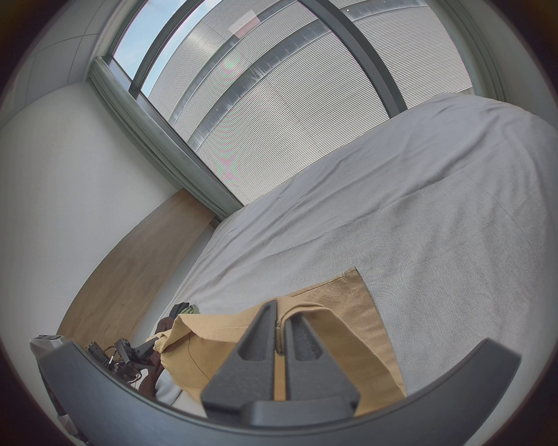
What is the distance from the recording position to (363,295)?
0.185 meters

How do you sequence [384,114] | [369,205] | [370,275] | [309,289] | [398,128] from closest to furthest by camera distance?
[370,275] → [309,289] → [369,205] → [398,128] → [384,114]

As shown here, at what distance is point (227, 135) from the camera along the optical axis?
98.9 centimetres

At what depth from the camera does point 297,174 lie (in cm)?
90.7

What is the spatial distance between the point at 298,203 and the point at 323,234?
0.801ft

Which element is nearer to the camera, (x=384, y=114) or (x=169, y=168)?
(x=384, y=114)

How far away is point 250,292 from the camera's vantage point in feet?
1.209

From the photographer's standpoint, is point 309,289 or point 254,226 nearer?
point 309,289

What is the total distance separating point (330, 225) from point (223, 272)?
43.6 cm

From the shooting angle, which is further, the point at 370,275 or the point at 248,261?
the point at 248,261

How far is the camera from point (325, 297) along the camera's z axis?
226 millimetres

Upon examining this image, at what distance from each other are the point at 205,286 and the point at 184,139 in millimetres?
1192

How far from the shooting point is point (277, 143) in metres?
0.976

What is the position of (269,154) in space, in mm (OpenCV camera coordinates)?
(-67, -497, 1032)

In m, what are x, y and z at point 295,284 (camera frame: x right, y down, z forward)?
(0.035, 0.126, 0.298)

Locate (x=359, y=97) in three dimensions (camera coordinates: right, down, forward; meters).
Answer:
(0.505, -0.785, 0.699)

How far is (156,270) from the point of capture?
78.0 cm

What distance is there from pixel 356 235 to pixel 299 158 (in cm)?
87.3

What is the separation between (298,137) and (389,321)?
1055mm

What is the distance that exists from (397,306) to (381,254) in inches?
3.55

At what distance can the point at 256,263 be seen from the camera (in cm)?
45.3

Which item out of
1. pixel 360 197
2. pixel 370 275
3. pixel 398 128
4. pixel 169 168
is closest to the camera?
pixel 370 275

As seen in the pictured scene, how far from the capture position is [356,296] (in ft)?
0.624
